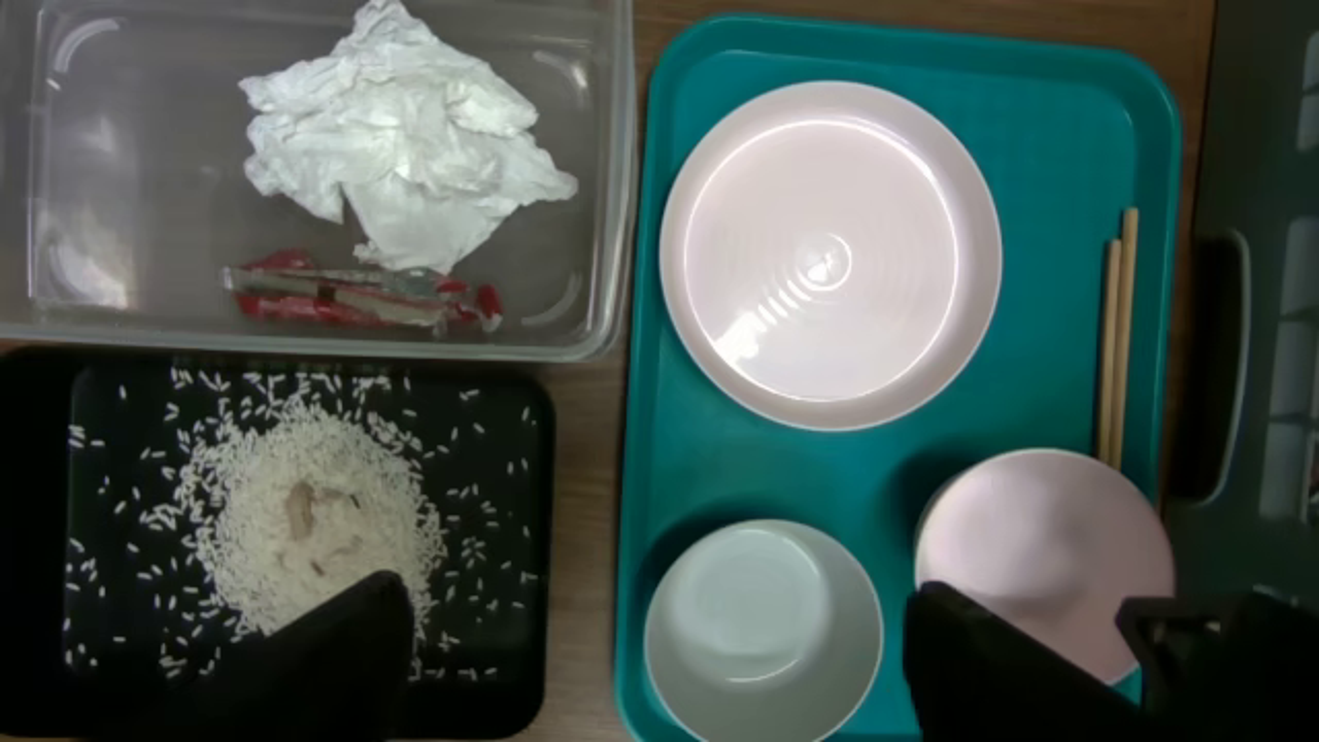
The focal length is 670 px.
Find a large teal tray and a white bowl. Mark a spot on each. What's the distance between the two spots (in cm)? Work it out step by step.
Large teal tray: pixel (1060, 114), depth ≈ 38.8 cm
White bowl: pixel (763, 619), depth ≈ 37.6 cm
Offset across the image ≈ 33.9 cm
Depth offset = 38.8 − 37.6 = 1.2 cm
Distance = √(offset across the image² + depth offset²) = √(33.9² + 1.2²) = 33.9 cm
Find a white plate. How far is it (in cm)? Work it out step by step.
Location: (831, 248)
Opposite edges: (830, 83), (830, 429)
Size in the image = 429 − 83 = 346 px
True size ≈ 18.7 cm
Depth = focal length × true size ÷ size in the image = 670 × 18.7 ÷ 346 = 36.2 cm
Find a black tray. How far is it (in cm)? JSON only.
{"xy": [66, 699], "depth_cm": 35.0}
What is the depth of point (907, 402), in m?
0.370
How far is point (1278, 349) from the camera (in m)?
0.344
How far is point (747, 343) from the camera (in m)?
0.374
